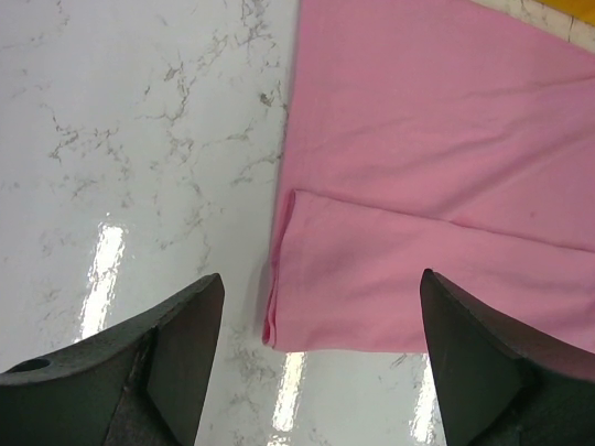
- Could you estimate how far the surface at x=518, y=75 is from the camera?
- 41.8 cm
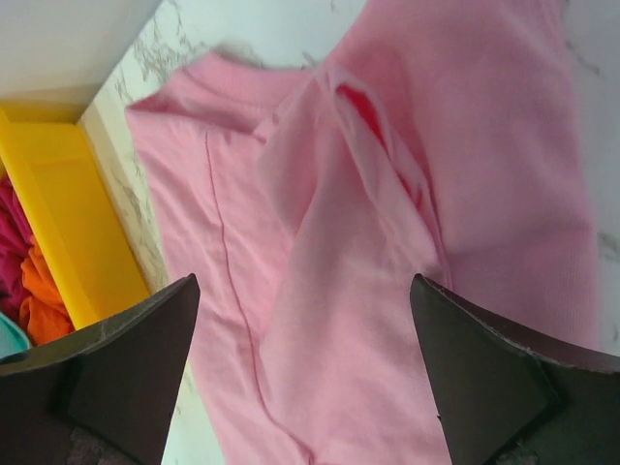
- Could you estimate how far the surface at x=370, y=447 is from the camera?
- 18.7 cm
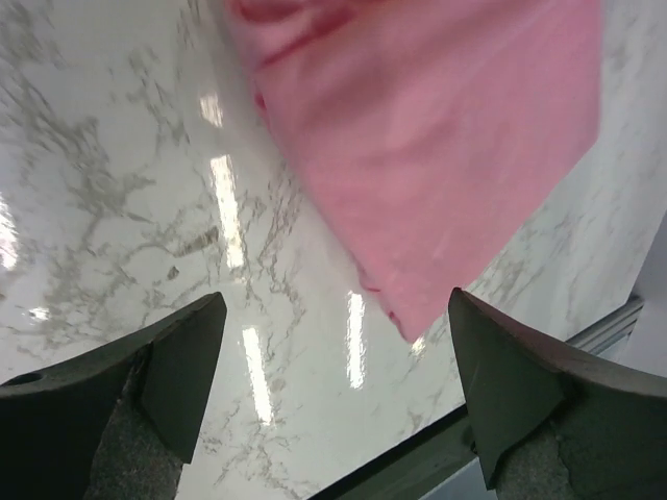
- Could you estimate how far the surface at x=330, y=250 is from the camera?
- 27.1 cm
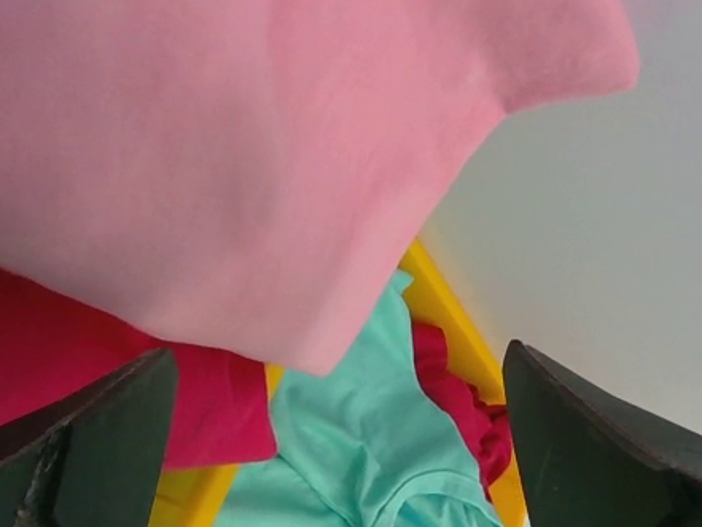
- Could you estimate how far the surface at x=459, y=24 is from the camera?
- 22.1 cm
